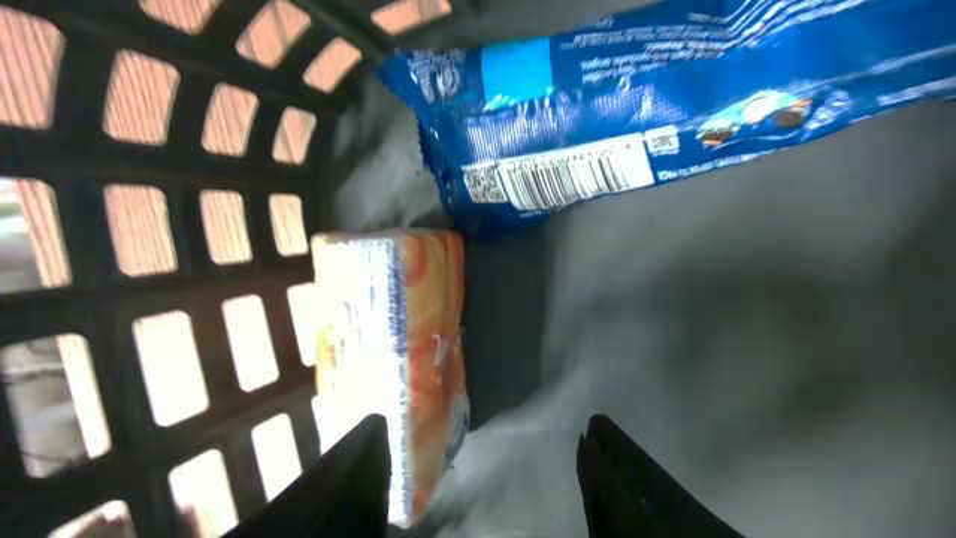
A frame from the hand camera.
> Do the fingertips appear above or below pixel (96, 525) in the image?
The fingertips appear above pixel (96, 525) in the image.
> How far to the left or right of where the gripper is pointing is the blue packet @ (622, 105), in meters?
0.032m to the right, roughly.
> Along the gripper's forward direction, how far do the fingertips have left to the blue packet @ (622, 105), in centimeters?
4.1cm along the approach axis.
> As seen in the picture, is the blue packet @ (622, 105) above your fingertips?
Yes.
